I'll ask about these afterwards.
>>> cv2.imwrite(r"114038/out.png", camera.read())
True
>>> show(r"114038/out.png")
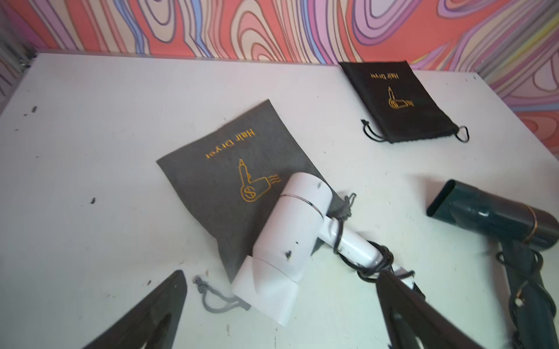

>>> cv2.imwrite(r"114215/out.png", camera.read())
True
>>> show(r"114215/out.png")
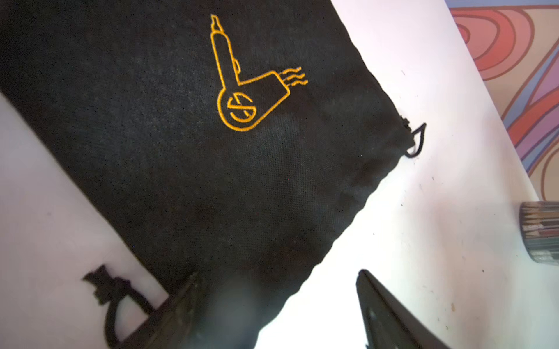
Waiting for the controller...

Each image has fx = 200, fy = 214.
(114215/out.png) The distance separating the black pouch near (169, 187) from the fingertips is 2.7 in.
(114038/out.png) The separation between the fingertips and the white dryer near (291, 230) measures 5.0 in.
